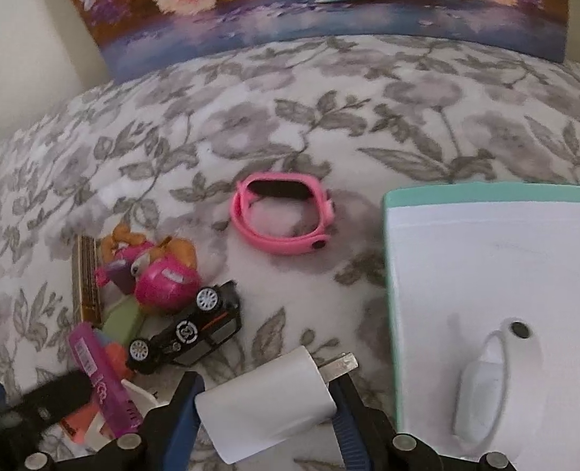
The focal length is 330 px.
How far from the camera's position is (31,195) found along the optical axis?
1.013 feet

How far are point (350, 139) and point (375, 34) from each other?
0.189 m

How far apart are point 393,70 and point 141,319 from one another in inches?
11.44

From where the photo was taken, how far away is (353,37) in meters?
0.311

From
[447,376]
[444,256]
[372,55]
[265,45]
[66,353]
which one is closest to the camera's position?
[447,376]

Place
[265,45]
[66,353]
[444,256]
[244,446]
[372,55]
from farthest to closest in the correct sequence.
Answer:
1. [265,45]
2. [372,55]
3. [66,353]
4. [444,256]
5. [244,446]

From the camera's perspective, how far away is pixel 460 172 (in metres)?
0.192

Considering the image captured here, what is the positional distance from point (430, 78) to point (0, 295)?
466 mm

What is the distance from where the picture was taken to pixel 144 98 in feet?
1.104

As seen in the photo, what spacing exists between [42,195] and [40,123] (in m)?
0.267

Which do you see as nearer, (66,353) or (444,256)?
(444,256)

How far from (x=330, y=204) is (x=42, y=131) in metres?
0.506

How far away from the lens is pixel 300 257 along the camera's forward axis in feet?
0.606

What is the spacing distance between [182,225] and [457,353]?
7.33 inches

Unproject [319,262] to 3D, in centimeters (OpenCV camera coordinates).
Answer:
(1.7, 1.5, 18.1)

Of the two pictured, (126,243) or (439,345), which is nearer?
(439,345)

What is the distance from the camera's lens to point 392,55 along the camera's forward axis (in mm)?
278

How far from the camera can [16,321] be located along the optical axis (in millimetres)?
212

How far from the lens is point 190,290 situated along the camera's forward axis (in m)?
0.164

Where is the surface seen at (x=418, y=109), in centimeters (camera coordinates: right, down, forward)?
(10.1, -10.3, 23.1)

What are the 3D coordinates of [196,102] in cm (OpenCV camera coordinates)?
(-8.8, -13.5, 29.5)

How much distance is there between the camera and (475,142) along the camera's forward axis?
0.205 m
